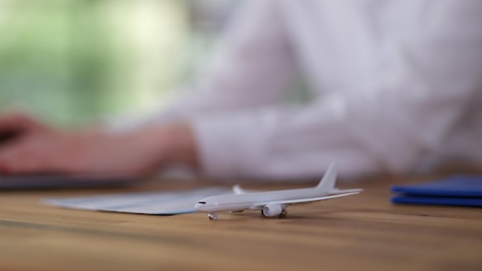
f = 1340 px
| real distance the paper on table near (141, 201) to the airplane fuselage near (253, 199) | 13.4 cm |
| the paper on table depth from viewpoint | 100.2 cm |
